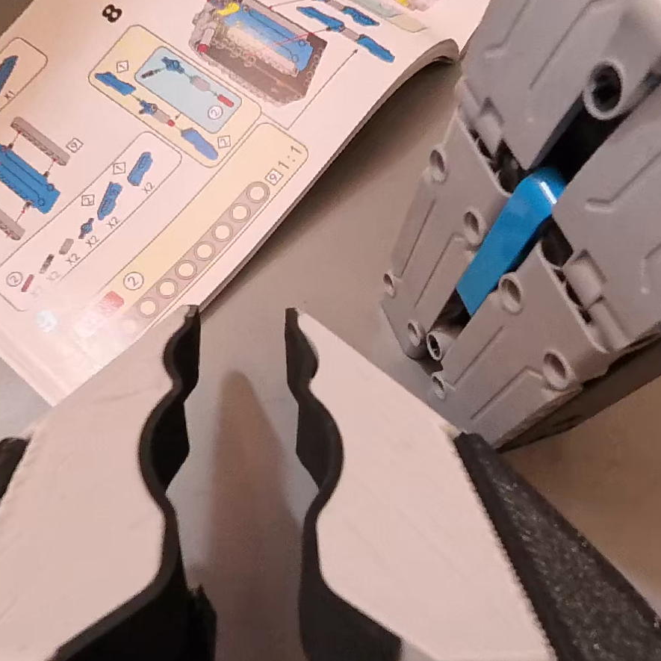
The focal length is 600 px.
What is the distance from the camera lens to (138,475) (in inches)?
3.22

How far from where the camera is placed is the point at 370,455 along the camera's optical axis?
3.59 inches

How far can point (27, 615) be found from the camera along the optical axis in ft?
0.200

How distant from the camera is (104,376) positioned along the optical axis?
0.103 meters

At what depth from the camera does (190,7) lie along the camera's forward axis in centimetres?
20.6

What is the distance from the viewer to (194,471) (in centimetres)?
15.7

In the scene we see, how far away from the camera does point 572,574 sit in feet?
0.248

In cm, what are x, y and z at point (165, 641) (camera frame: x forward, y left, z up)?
(6.8, 2.1, -3.8)

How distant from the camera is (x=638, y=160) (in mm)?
87

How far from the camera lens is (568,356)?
0.355 feet
